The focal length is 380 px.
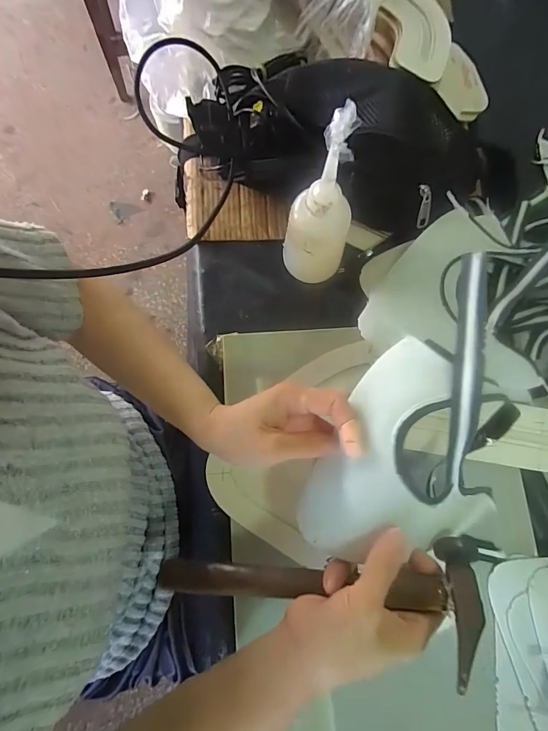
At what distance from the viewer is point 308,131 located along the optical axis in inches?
15.84

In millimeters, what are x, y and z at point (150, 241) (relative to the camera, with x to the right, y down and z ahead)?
(-407, -410, 1260)

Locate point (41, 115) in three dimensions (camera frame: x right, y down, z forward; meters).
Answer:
(-0.821, -0.884, 1.354)

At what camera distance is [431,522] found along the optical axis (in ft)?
0.917

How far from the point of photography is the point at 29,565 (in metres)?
0.210

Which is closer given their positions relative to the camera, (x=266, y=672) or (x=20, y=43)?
(x=266, y=672)

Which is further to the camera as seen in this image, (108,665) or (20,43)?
(20,43)

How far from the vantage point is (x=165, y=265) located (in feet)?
4.005

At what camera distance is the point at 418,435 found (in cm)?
37.5

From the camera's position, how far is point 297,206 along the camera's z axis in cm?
35.4

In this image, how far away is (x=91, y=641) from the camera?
227 millimetres

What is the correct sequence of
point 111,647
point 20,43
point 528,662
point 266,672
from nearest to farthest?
point 266,672, point 528,662, point 111,647, point 20,43

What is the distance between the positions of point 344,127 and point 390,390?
0.182m

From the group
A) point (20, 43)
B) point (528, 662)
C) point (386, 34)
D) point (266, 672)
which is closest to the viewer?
point (266, 672)

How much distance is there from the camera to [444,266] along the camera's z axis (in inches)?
15.75

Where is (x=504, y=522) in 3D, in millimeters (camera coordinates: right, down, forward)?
(227, 155, 371)

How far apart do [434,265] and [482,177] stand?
0.489 feet

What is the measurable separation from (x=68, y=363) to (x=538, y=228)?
530 mm

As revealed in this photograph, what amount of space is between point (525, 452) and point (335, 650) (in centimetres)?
27.0

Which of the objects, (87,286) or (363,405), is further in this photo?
(87,286)

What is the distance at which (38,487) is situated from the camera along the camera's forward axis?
0.218 meters

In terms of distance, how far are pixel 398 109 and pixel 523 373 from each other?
309mm

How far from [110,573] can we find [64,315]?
0.671ft
